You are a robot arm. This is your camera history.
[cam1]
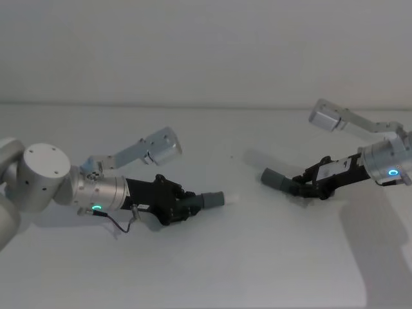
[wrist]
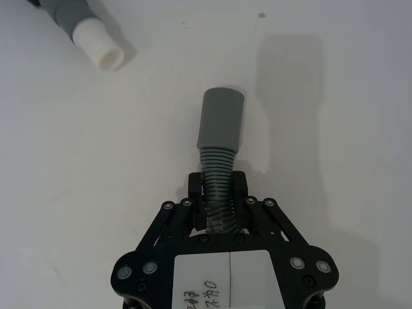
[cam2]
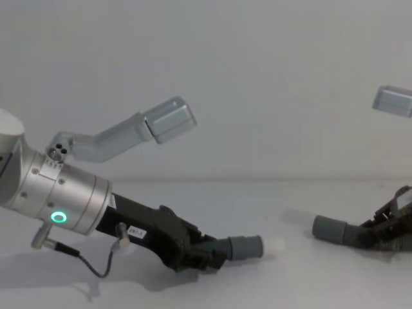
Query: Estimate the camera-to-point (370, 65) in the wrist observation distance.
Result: 184 mm.
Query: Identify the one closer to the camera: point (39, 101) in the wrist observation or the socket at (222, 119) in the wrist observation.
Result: The socket at (222, 119) in the wrist observation.
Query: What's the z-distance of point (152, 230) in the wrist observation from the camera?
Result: 121 mm.
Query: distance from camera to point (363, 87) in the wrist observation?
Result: 182 mm.
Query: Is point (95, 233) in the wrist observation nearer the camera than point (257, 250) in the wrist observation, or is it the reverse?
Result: Point (257, 250) in the wrist observation.
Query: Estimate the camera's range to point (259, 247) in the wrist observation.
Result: 97 mm.
